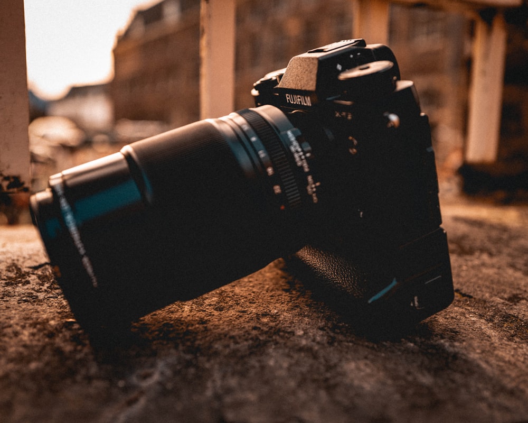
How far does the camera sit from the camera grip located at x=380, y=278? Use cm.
Approx. 27 centimeters.
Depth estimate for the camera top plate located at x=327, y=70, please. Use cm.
Approx. 27 centimeters.
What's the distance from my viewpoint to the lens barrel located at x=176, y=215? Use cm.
Approx. 25 centimeters.
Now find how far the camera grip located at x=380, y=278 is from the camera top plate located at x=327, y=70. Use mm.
Approx. 97 millimeters.
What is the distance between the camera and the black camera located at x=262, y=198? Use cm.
Approx. 26 centimeters.
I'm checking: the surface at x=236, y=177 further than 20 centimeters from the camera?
Yes.
